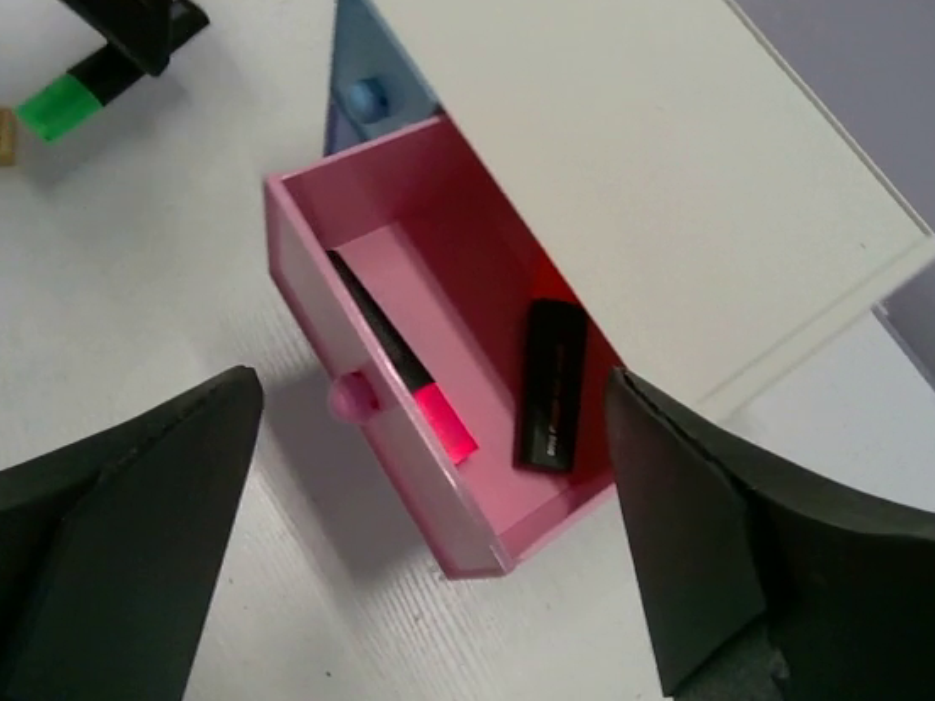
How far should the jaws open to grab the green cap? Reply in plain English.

2.2 cm, roughly.

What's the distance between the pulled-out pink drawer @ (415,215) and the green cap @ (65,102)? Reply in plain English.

It comes to 18.1 cm.

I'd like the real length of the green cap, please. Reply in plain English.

Approximately 3.2 cm.

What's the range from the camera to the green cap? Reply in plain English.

Close to 32.0 cm.

